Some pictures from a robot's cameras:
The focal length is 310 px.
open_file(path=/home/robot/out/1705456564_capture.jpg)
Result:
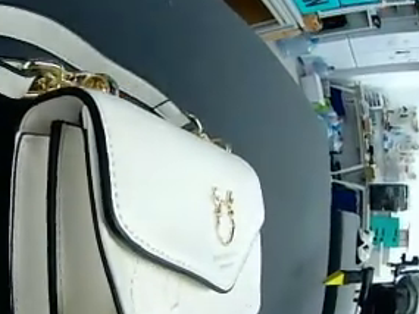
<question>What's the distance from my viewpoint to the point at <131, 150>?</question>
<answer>Around 117 mm</answer>
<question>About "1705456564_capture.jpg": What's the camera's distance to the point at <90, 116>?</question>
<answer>Around 108 mm</answer>
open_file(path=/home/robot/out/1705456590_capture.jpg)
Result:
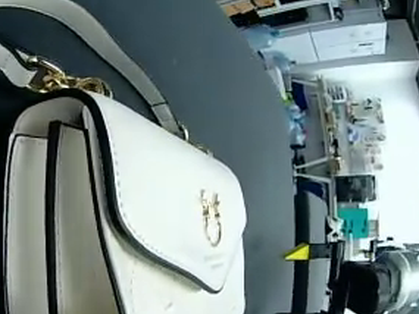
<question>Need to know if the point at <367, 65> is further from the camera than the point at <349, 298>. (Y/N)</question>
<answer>Y</answer>
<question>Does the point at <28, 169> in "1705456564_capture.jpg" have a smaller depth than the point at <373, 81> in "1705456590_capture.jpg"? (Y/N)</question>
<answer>Y</answer>
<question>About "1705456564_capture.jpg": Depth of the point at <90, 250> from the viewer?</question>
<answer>Around 111 mm</answer>
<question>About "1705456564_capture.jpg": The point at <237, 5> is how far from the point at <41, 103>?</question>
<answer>Around 1207 mm</answer>
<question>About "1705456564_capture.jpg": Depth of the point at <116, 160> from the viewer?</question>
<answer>Around 108 mm</answer>
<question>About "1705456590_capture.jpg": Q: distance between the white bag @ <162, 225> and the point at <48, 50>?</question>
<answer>Around 135 mm</answer>
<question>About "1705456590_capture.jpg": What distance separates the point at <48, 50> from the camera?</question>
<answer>Around 171 mm</answer>
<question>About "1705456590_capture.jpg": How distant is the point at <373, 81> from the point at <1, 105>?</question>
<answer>Around 4916 mm</answer>
